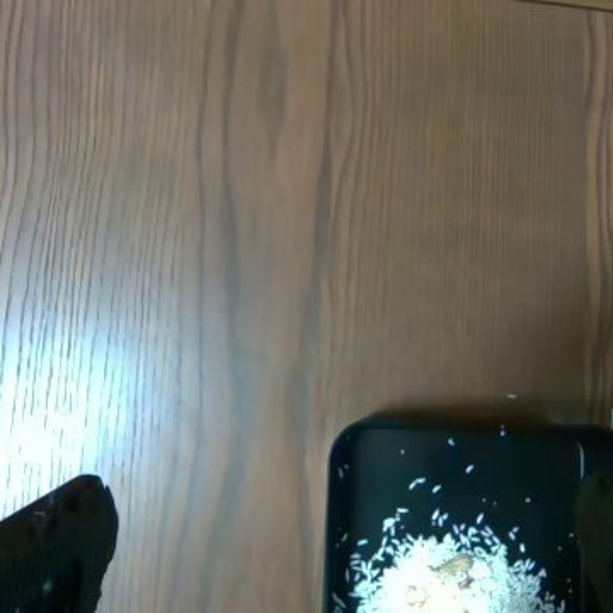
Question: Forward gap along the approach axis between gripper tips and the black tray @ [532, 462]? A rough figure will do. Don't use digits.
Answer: twenty-two centimetres

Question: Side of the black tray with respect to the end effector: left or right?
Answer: right

